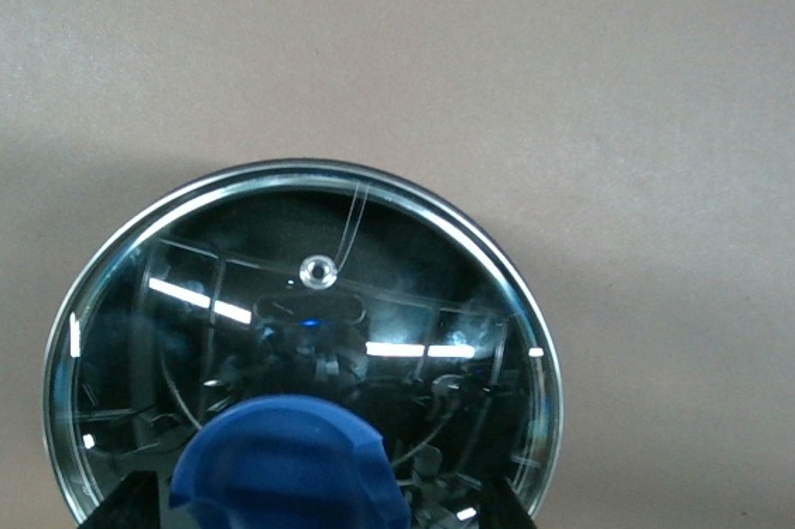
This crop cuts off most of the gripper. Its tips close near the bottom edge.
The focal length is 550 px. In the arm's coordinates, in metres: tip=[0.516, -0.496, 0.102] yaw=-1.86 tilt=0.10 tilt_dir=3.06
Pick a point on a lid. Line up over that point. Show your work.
Lid: at (283, 281)
Spot straight below the gripper: (320, 507)
Gap right in the picture ≈ -0.010 m
Gap up in the picture ≈ 0.066 m
Picture right, in the arm's axes = (cos(yaw), sin(yaw)) = (cos(-1.86), sin(-1.86)) = (-0.285, -0.958)
Picture up, in the arm's axes = (-sin(yaw), cos(yaw)) = (0.958, -0.285)
Move = gap right × picture right + gap up × picture up = -0.010 × (-0.285, -0.958) + 0.066 × (0.958, -0.285) = (0.066, -0.009) m
Target = tip + move = (0.516, -0.496) + (0.066, -0.009) = (0.582, -0.505) m
Length of the move = √(0.066² + (-0.009)²) = 0.067 m
Lined up to begin with (within 0.02 m)? 0.067 ≥ 0.02, so no
